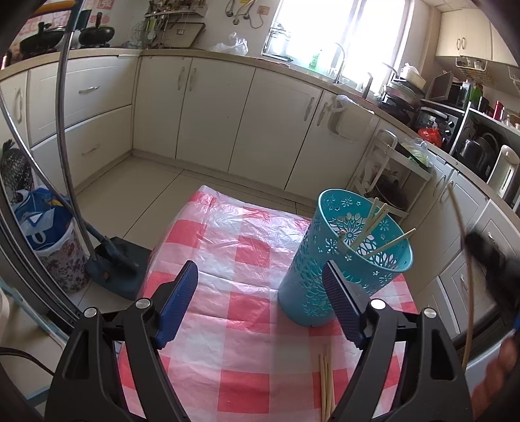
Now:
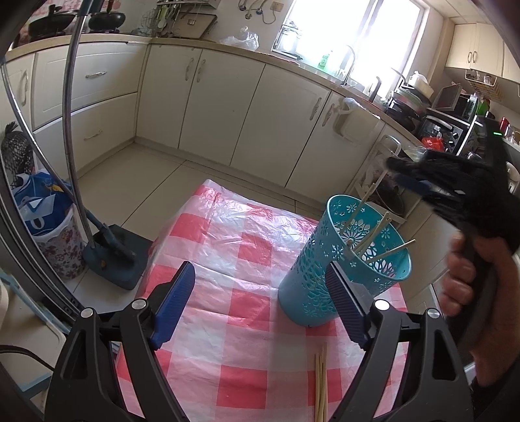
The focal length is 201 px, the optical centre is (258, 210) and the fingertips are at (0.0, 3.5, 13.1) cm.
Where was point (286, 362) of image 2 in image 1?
[289, 364]
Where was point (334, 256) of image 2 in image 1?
[328, 251]
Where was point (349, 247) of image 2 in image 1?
[342, 240]
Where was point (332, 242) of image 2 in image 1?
[325, 236]
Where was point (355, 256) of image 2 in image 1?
[349, 249]
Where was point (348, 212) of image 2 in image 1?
[344, 206]
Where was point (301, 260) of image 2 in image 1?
[297, 258]
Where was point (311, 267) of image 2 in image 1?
[307, 264]
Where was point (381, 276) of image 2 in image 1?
[380, 269]
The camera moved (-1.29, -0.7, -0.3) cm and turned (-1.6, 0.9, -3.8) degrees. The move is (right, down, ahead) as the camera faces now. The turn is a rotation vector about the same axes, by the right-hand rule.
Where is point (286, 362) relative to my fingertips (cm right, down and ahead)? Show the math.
In image 1: (289, 364)
Lens distortion: too large to triangulate
Depth ≈ 20.0 cm
Right of the camera ≈ 3.5 cm
Down from the camera ≈ 19.3 cm
From the fingertips = (right, down, depth) - fingertips = (3.5, 19.3, 20.0) - (0.0, 3.5, 13.1) = (3.5, 15.8, 6.9) cm
Would the fingertips close on that exact spot? no
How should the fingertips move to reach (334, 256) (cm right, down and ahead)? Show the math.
In image 1: (328, 251)
Lens distortion: too large to triangulate
Depth ≈ 17.4 cm
Right of the camera ≈ 7.1 cm
Down from the camera ≈ 4.2 cm
From the fingertips = (right, down, depth) - fingertips = (7.1, 4.2, 17.4) - (0.0, 3.5, 13.1) = (7.1, 0.7, 4.3) cm
Would the fingertips close on that exact spot? no
